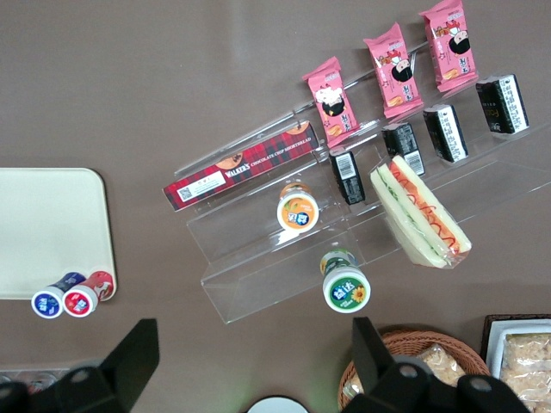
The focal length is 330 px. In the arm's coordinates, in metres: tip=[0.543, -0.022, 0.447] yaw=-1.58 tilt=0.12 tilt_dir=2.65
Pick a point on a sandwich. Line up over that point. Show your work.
Sandwich: pixel (422, 212)
Where the gripper would land: (284, 197)
Offset right in the picture ≈ 0.163 m
Offset up in the picture ≈ -0.010 m
Picture right, in the arm's axes = (cos(yaw), sin(yaw)) = (cos(-1.58), sin(-1.58)) = (-0.009, -1.000)
Picture up, in the arm's axes = (-sin(yaw), cos(yaw)) = (1.000, -0.009)
Move = offset right * picture right + offset up * picture up = 0.163 * (-0.009, -1.000) + (-0.010) * (1.000, -0.009) = (-0.011, -0.163) m
Goal = tip + move = (0.543, -0.022) + (-0.011, -0.163) = (0.532, -0.185) m
Distance to move = sqrt((-0.011)^2 + (-0.163)^2) = 0.163 m
Already lined up (within 0.02 m)? 0.163 >= 0.02, so no
